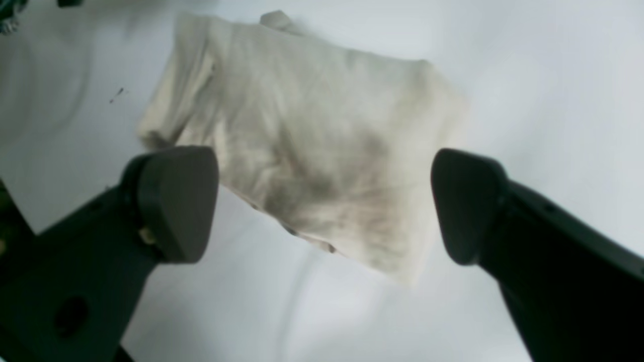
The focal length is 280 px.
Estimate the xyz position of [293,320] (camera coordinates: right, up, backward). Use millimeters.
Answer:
(-25, -118, -234)

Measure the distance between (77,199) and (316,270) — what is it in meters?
0.279

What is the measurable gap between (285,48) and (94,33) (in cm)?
27.2

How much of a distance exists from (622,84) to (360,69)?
0.725 feet

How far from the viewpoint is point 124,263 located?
61 millimetres

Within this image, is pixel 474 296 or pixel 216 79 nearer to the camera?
pixel 474 296

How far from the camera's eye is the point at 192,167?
0.257 feet

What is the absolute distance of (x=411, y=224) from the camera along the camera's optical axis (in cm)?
23.3

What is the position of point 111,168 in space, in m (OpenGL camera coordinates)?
(-0.234, 0.015, -0.303)

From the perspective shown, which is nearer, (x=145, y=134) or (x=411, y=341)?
(x=411, y=341)

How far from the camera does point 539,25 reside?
0.251m

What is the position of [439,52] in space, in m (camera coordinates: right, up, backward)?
(0.112, 0.125, -0.265)

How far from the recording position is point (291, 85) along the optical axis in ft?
0.941

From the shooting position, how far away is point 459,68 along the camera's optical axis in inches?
10.12

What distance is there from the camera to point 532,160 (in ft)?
0.743

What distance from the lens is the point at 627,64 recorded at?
229mm

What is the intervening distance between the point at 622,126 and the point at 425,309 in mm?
217

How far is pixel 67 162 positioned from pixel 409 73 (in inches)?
15.42

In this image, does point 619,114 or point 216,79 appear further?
point 216,79

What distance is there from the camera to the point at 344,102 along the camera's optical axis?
10.65 inches

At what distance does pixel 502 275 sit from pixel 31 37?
60.1 centimetres
